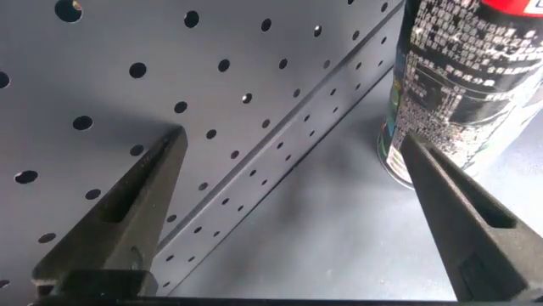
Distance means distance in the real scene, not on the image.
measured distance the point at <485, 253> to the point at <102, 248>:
0.098 metres.
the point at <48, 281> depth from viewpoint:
0.063 metres.
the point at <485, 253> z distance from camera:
0.073 metres.
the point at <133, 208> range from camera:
0.083 metres.
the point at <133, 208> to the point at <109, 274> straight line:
0.022 metres.
